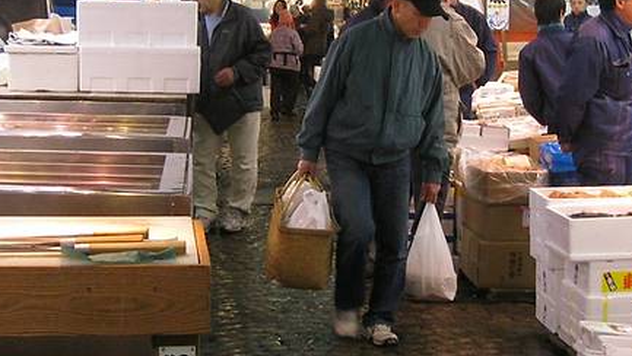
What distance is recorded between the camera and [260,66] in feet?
33.8

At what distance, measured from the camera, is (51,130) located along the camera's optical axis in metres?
6.47

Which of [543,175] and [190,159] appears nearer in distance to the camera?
[190,159]

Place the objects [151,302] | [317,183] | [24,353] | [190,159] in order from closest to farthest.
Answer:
1. [151,302]
2. [24,353]
3. [190,159]
4. [317,183]

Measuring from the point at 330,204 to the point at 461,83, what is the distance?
7.81ft

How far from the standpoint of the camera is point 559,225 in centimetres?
645

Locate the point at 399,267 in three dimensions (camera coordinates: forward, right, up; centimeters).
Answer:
(714, 48, -51)

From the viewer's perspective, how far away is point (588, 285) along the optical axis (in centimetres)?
633

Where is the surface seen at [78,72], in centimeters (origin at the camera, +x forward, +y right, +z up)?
(821, -158, 70)

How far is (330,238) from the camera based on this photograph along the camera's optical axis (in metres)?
6.51

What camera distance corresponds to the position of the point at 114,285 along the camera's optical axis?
3.19 m

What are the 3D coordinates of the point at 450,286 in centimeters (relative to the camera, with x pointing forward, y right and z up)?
(751, 81, -65)

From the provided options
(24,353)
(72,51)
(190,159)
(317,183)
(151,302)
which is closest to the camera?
(151,302)

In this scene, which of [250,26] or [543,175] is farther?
[250,26]

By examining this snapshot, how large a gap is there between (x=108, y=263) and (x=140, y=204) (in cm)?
100

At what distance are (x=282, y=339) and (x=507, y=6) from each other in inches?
455

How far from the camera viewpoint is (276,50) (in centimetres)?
2155

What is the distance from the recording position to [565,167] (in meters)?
8.08

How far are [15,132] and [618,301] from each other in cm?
314

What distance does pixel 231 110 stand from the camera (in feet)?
33.9

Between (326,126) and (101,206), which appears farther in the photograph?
(326,126)

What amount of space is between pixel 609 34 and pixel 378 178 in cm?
159

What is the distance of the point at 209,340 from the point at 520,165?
252cm
